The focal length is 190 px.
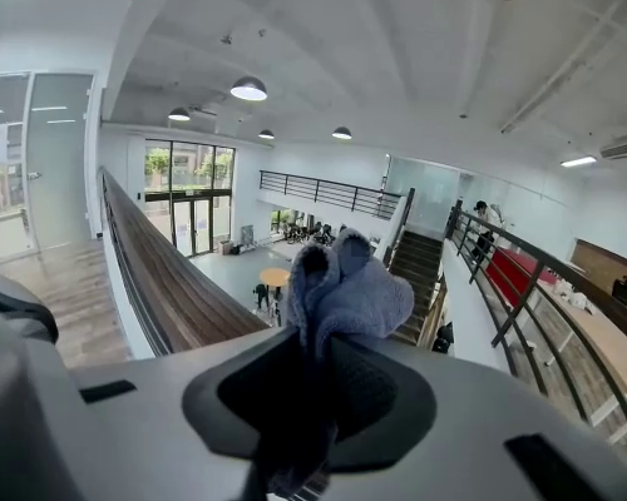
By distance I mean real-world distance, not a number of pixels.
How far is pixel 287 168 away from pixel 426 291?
6.909 m

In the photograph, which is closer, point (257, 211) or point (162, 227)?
point (162, 227)

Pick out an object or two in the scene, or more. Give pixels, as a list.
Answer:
- blue cloth (346,291)

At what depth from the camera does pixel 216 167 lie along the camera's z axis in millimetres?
6803

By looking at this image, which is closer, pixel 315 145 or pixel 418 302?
pixel 418 302

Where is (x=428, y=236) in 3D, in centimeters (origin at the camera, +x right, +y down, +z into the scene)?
(356.7, -41.1, 538.1)

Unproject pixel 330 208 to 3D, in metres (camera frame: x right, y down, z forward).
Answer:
(0.638, -1.571, 6.947)

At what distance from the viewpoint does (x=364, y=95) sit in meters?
4.233

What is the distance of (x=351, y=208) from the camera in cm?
658.5

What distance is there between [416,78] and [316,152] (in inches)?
175.52

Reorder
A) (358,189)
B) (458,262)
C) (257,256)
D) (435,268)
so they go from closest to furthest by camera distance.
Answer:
1. (458,262)
2. (435,268)
3. (358,189)
4. (257,256)

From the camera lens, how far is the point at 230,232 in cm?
834.8

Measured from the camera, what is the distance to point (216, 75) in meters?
3.319

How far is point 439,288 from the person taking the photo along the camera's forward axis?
13.258ft

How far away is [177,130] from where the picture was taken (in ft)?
14.765

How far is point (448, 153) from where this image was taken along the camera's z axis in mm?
4453

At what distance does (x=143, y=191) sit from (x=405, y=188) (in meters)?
9.471

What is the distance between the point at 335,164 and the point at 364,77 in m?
3.362
